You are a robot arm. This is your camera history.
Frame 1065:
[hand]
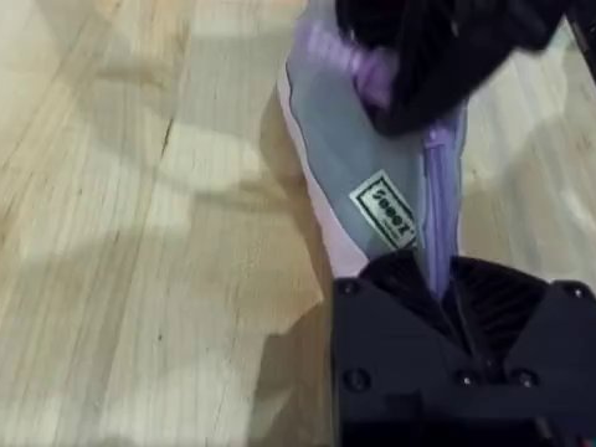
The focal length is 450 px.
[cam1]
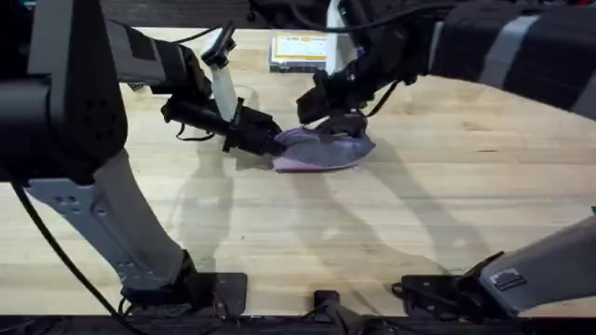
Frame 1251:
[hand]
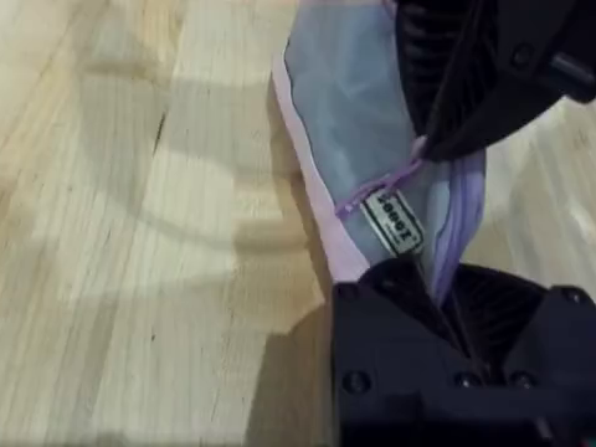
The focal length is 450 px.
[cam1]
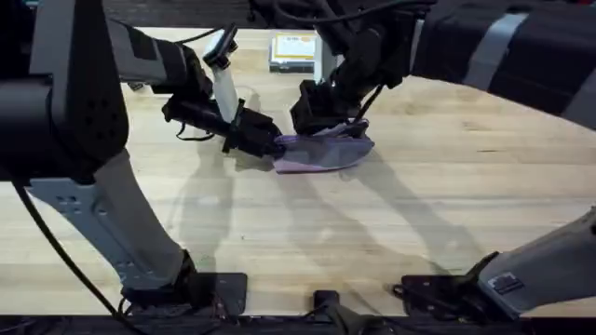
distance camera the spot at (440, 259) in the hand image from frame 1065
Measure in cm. Maybe 17 cm.
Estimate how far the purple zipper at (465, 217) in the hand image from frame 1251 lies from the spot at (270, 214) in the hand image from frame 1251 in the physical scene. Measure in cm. My estimate is 11 cm.
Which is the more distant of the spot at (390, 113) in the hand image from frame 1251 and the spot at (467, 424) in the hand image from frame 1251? The spot at (390, 113) in the hand image from frame 1251 is more distant.
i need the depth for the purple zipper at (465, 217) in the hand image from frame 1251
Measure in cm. It's 18 cm away.
